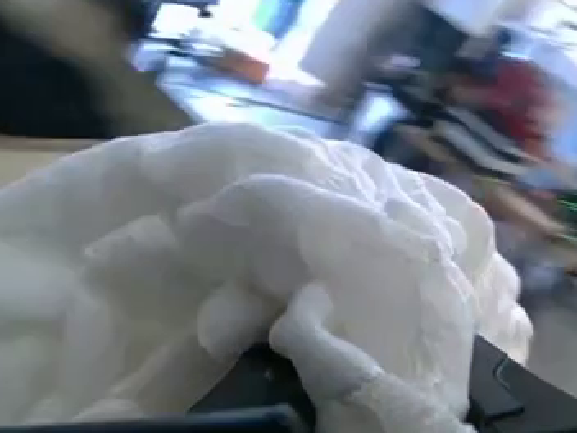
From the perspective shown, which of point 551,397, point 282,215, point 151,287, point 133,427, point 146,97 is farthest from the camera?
point 146,97

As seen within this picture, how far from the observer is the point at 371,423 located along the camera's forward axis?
0.063m

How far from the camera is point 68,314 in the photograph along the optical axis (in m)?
0.114

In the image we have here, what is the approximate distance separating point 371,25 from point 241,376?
4.659 metres

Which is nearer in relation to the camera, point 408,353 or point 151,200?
point 408,353

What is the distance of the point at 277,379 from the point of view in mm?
69

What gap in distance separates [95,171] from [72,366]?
4.4cm

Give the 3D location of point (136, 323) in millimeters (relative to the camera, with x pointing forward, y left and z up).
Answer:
(108, 30, -21)

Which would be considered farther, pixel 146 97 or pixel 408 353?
pixel 146 97

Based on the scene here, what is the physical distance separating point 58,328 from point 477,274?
8.9cm

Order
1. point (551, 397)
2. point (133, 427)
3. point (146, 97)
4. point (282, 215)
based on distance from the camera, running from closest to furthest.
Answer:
point (133, 427)
point (551, 397)
point (282, 215)
point (146, 97)

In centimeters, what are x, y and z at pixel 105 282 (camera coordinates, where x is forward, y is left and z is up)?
(11.2, 3.7, -1.4)

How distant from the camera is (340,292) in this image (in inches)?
3.13

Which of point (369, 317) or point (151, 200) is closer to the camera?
point (369, 317)

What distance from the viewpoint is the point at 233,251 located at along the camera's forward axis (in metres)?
0.090

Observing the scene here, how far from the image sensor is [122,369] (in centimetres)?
10.8

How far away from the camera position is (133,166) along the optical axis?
0.124 meters

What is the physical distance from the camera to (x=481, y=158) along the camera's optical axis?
10.358ft

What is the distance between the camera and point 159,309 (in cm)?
10.5

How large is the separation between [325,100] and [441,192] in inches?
181.68

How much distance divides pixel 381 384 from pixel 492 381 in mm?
15

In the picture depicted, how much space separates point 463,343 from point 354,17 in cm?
463.4

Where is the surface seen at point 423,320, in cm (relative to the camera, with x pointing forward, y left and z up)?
(7.6, -2.0, -1.5)
